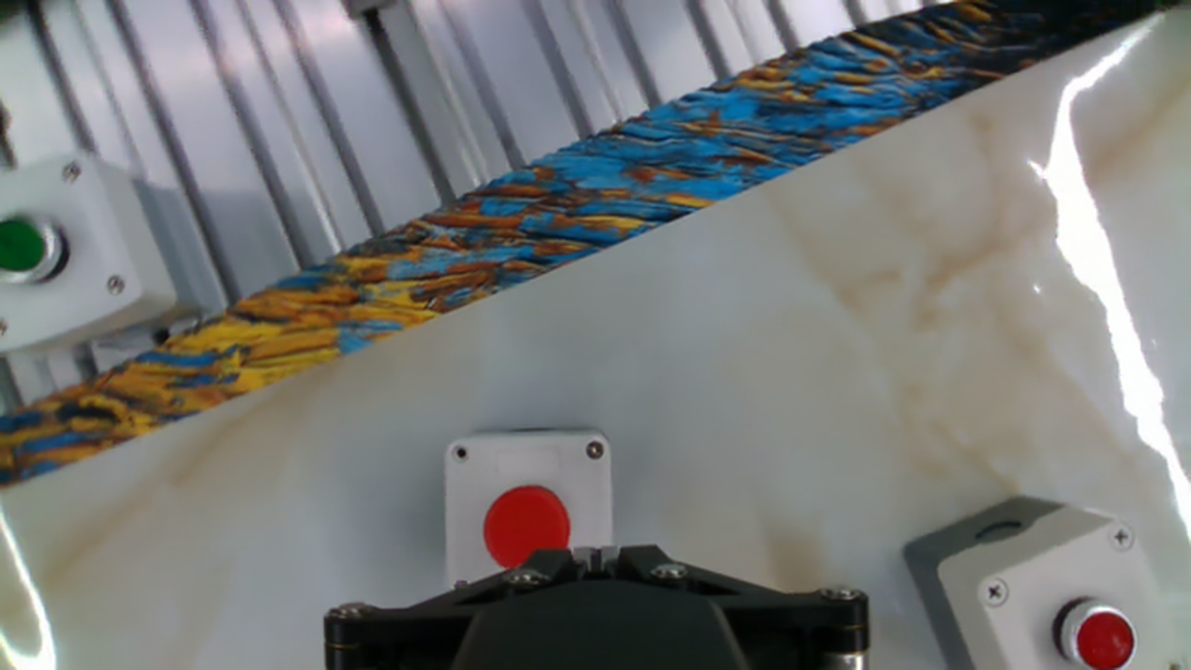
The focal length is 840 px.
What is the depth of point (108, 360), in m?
0.426
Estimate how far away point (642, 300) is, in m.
0.440
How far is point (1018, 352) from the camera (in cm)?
44.8
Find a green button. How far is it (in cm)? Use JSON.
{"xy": [23, 242], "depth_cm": 34.6}
